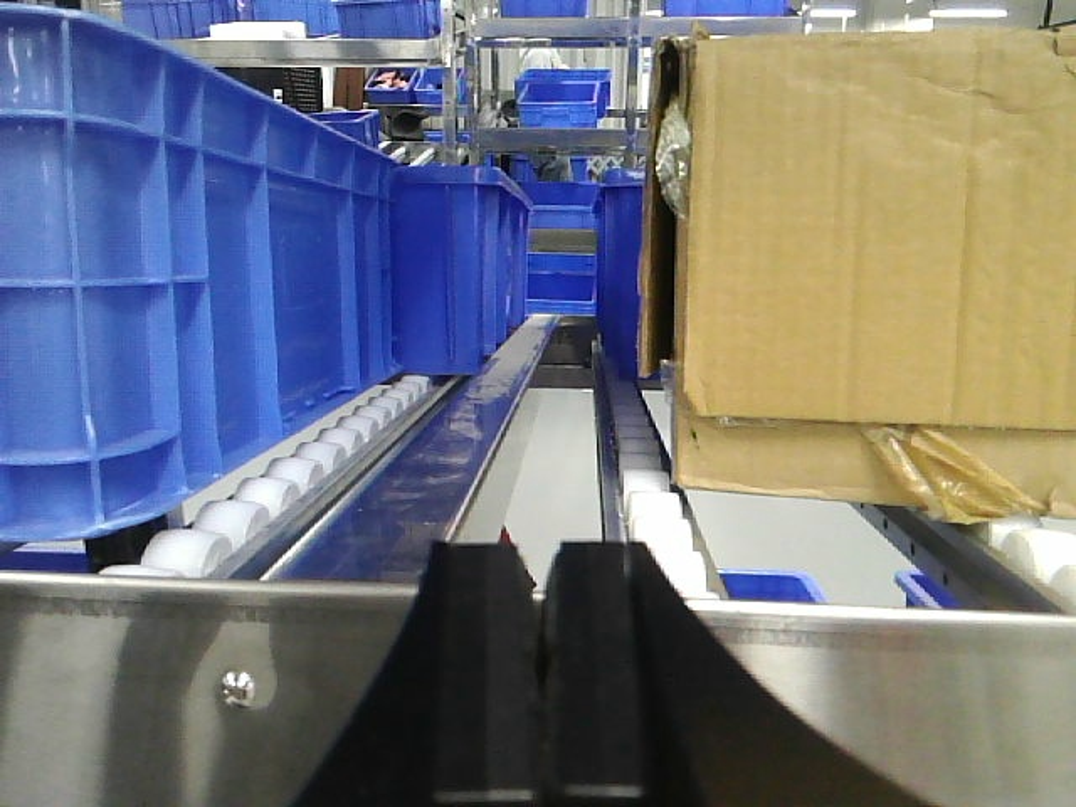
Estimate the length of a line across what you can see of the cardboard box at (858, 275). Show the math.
Physical size ~ 19.3 cm
Endpoints: (858, 36), (858, 500)
Apparent size = 500 - 36 = 464 px
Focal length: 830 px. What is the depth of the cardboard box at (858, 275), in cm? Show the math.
Depth = focal length * physical size / apparent size = 830 * 19.3 / 464 = 34.5 cm
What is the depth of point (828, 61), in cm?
33.5
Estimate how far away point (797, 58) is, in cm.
33.7
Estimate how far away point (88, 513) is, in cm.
27.6
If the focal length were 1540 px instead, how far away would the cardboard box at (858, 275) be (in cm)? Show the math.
Depth = focal length * physical size / apparent size = 1540 * 19.3 / 464 = 64.1 cm
